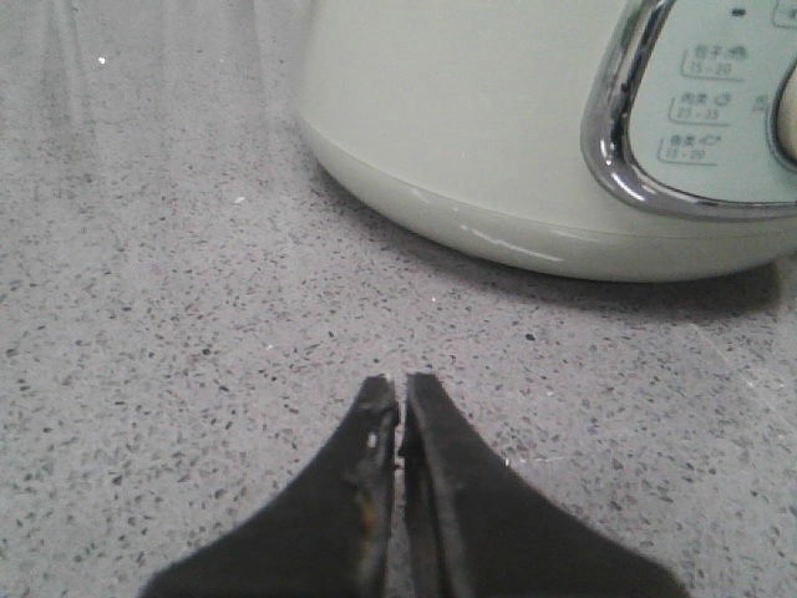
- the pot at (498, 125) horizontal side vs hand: right
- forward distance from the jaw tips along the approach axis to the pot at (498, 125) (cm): 9.0
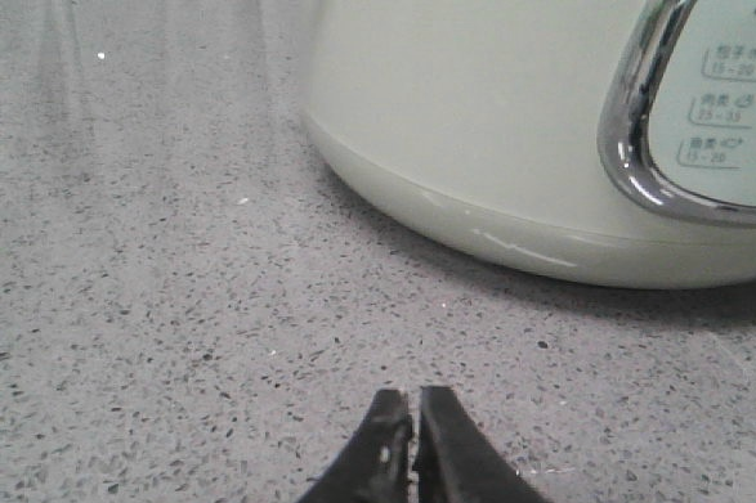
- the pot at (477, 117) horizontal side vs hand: right
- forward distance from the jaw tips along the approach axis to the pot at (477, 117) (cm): 9.5
